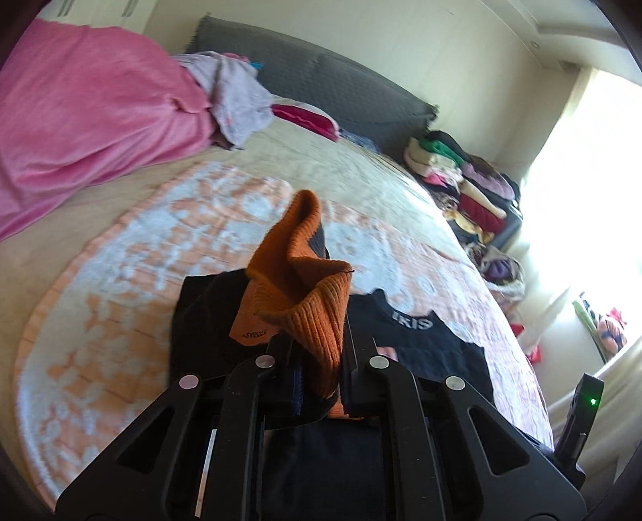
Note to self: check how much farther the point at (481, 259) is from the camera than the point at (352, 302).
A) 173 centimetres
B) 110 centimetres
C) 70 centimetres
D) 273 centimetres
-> B
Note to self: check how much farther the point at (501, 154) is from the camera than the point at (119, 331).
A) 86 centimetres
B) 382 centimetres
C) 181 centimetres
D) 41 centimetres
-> C
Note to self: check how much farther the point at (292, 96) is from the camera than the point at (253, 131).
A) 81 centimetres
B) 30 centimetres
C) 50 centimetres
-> A
